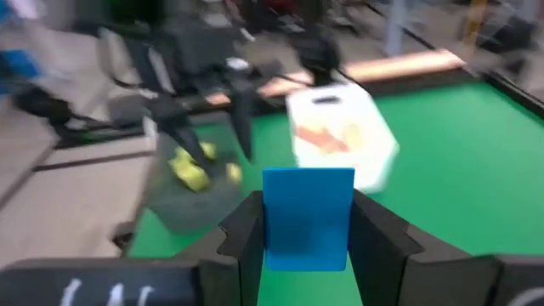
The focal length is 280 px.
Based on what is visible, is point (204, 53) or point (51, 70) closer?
point (204, 53)

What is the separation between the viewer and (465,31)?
2.812 meters

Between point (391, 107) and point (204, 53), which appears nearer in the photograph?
point (204, 53)

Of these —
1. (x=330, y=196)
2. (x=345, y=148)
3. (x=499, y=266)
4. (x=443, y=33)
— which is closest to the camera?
(x=499, y=266)

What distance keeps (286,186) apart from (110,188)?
200.0 cm

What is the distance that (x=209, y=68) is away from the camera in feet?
0.893

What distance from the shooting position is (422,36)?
2868mm

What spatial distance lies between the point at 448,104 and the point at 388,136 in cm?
27.0

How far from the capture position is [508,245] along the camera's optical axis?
0.336m

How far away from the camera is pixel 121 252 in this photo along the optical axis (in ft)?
1.352

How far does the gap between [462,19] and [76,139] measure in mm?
3811

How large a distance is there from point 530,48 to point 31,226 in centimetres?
394.7

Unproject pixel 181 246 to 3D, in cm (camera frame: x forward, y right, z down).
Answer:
(40.6, -13.6, 13.5)

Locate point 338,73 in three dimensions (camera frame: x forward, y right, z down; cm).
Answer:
(59.0, 14.1, -17.5)

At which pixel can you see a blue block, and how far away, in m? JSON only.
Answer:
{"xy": [308, 218], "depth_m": 0.095}

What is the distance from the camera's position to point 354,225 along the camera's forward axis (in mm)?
88

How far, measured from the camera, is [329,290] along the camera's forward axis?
0.328 metres

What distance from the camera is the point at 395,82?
24.96 inches
